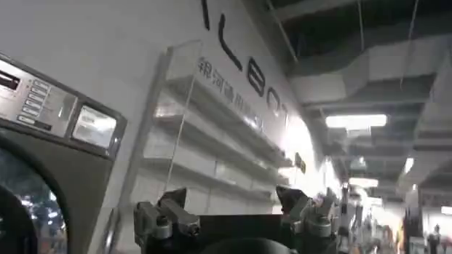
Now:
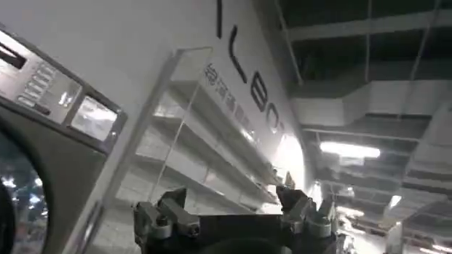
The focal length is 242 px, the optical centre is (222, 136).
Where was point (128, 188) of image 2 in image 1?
[141, 191]
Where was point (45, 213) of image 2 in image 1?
[64, 226]
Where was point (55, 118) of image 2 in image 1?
[57, 132]
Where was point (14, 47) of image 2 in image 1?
[6, 69]
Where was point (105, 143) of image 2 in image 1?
[108, 150]
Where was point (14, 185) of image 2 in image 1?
[31, 204]
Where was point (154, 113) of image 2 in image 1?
[155, 114]
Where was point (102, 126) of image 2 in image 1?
[103, 133]
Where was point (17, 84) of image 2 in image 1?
[14, 105]
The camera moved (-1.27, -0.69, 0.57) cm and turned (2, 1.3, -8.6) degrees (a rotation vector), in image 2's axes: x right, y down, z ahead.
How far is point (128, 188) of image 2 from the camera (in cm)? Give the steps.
Same point in image 1: (141, 191)
Lens distortion: small
Corrected for the turn = (141, 191) rotated by (-2, -1.3, 8.6) degrees = (126, 187)
Disparity in x = 126 - 128 = -2 px, too small to triangulate
Depth by eye: about 168.9 cm
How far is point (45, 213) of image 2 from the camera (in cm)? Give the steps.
Same point in image 1: (64, 226)
Lens distortion: small
Corrected for the turn = (64, 226) rotated by (-2, -1.3, 8.6) degrees = (41, 211)
Disparity in x = 41 - 45 = -4 px, too small to triangulate
Depth by eye: about 56.5 cm
